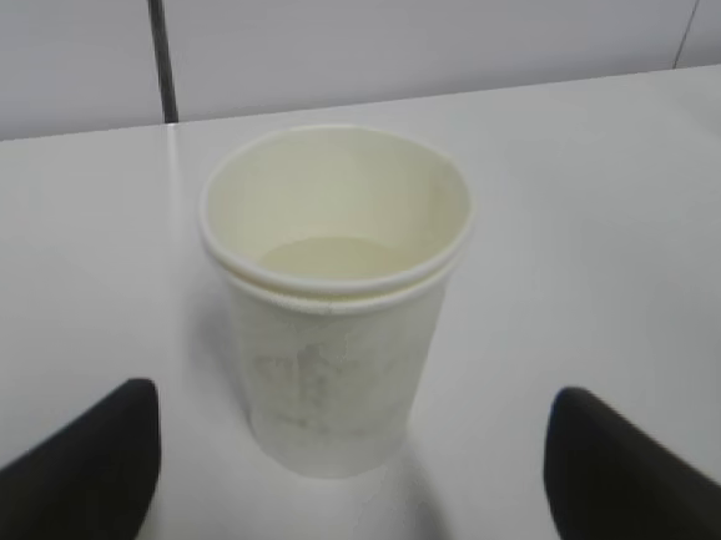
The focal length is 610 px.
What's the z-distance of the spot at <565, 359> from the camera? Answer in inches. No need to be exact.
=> 9 in
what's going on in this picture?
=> a pale, off-white cup stands upright on a white surface, with the dark tips of a gripper showing at the bottom corners.
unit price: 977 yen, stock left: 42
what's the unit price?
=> 977 yen
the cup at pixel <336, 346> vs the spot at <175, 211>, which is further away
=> the spot at <175, 211>
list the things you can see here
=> a cup, a white surface, two dark gripper fingers
